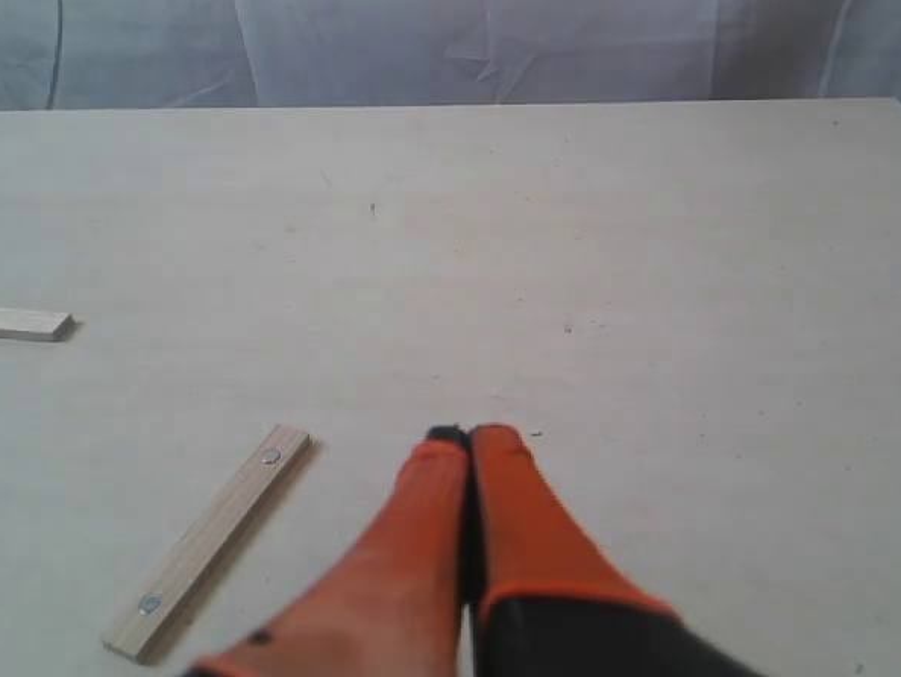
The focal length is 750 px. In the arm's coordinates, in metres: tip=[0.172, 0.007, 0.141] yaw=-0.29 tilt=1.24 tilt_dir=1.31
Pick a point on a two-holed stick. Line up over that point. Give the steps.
Two-holed stick: pixel (208, 542)
Where the gripper would land: below the picture
Gap right in the picture: about -0.114 m
Gap up in the picture: about 0.094 m
Picture right, in the arm's axes = (cos(yaw), sin(yaw)) = (cos(-0.29), sin(-0.29)) = (0.958, -0.286)
Picture up, in the arm's axes = (-sin(yaw), cos(yaw)) = (0.286, 0.958)
Move = gap right * picture right + gap up * picture up = -0.114 * (0.958, -0.286) + 0.094 * (0.286, 0.958) = (-0.082, 0.123) m
Target = tip + move = (0.172, 0.007) + (-0.082, 0.123) = (0.090, 0.130) m
Distance to move = sqrt((-0.082)^2 + 0.123^2) = 0.148 m
Lined up to begin with (within 0.02 m)? 0.148 >= 0.02, so no
